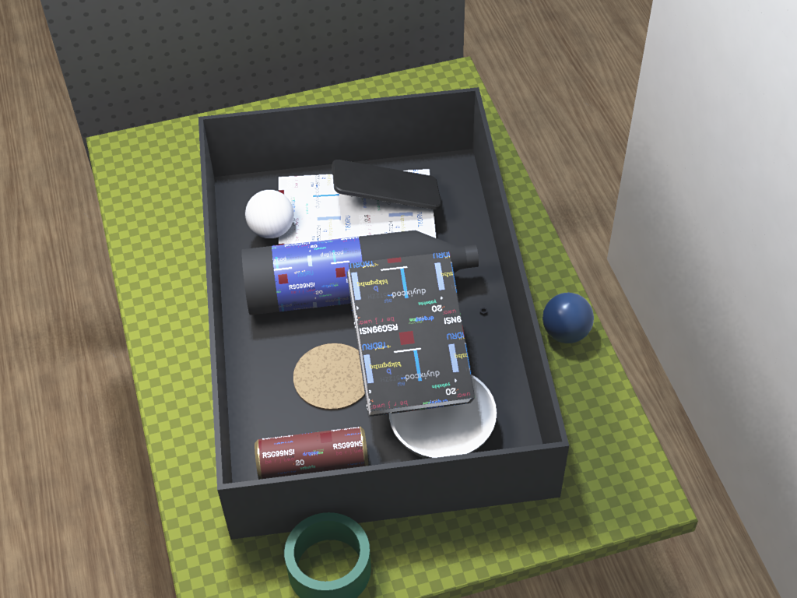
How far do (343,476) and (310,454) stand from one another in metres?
0.100

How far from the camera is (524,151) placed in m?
2.769

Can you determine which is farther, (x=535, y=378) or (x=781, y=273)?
(x=781, y=273)

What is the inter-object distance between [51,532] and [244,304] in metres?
0.760

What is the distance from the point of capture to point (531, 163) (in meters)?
2.745

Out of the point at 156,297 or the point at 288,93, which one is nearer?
the point at 156,297

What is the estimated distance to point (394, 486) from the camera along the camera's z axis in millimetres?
1452

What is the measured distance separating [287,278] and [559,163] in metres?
1.246

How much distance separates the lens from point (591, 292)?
2525 mm

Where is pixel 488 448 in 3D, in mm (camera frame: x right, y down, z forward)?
(112, 186, 1567)

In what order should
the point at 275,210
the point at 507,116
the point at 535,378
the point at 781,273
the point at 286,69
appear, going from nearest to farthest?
the point at 535,378 → the point at 275,210 → the point at 781,273 → the point at 286,69 → the point at 507,116

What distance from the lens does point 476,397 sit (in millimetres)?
1590

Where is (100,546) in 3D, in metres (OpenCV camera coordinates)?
(-0.520, 0.433, 2.199)

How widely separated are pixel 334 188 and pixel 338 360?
0.244m

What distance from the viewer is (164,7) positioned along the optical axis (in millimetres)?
1855

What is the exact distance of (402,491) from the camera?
57.66 inches

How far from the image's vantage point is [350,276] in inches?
61.57
